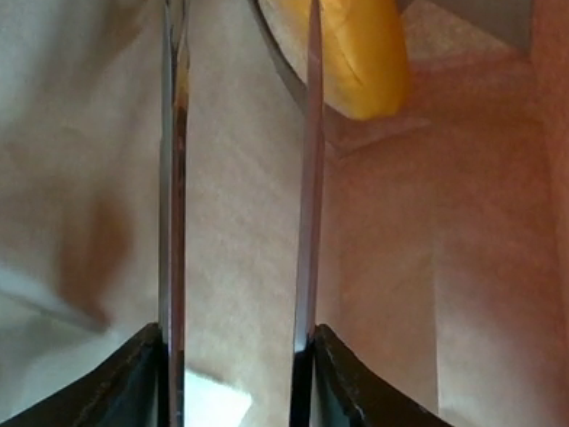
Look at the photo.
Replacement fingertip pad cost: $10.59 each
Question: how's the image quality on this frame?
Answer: Soft and a bit blurry.

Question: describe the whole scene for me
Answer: Two thin gripper fingers reach over a creased brown paper-like surface. A rounded yellow-orange item is near the top, partly behind the right finger. There's a bright white patch at the bottom, and the right side has a reddish-brown tint.

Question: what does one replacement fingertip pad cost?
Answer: One replacement fingertip pad costs $10.59.

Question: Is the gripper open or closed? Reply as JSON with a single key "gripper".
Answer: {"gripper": "open"}

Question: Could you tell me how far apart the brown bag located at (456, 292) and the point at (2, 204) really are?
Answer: Around 0.166 meters, point to point.

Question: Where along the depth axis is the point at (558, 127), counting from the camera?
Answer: The camera is 0.214 meters from the point at (558, 127).

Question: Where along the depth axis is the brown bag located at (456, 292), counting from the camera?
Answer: Somewhere near 0.224 meters.

